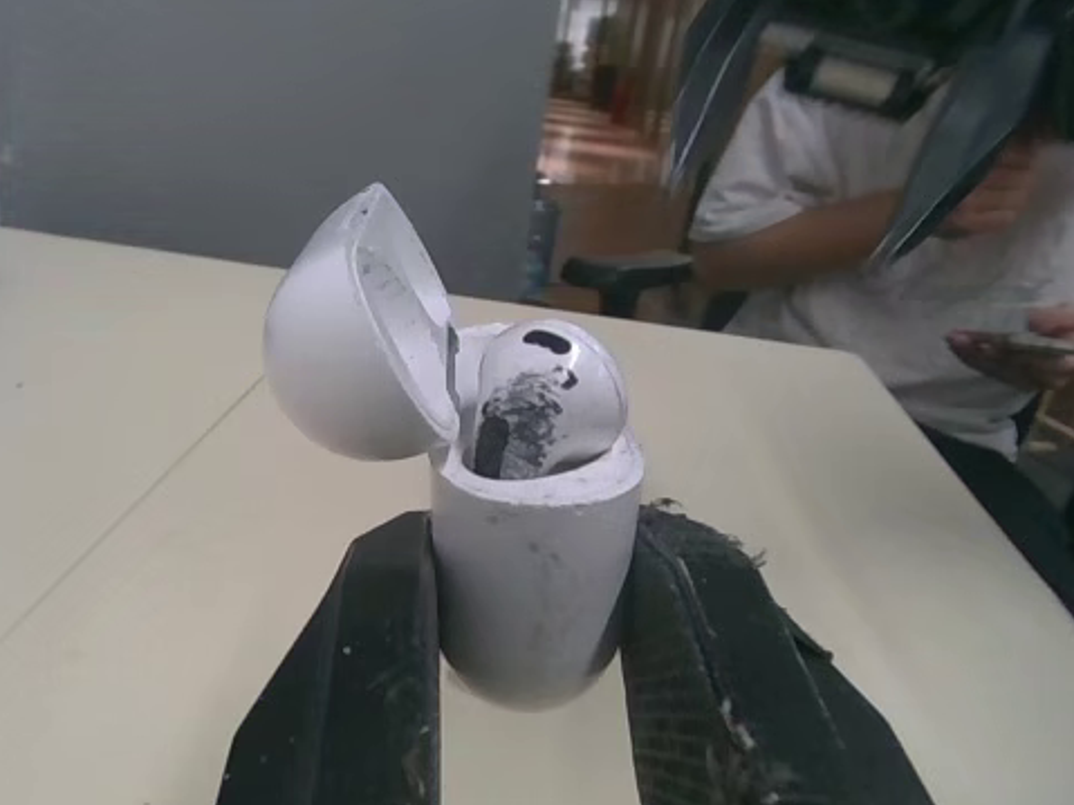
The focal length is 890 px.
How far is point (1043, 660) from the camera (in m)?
0.328
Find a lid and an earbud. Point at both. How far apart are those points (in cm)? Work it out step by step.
Lid: at (357, 317), depth ≈ 7.1 cm
Earbud: at (552, 406), depth ≈ 7.8 cm
Gap across the image ≈ 1.8 cm
Depth gap = 7.8 - 7.1 = 0.7 cm
Total distance = √(gap across the image² + depth gap²) = √(1.8² + 0.7²) = 1.9 cm
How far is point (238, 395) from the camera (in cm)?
45.7
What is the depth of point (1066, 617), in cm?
35.6
